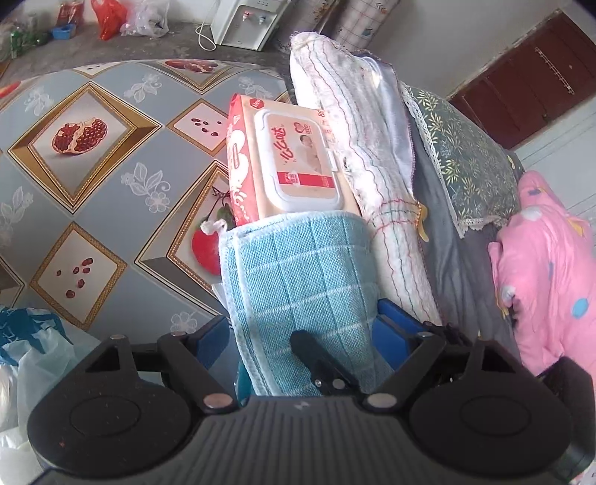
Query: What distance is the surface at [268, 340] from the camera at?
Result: 17.0 centimeters.
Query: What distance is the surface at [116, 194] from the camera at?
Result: 20.2 centimeters.
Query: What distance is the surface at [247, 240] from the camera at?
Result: 18.5 centimeters.
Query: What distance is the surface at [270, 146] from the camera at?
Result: 23.4 centimeters.
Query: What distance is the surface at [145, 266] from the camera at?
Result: 19.8 centimeters.
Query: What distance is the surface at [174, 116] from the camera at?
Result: 25.8 centimeters.
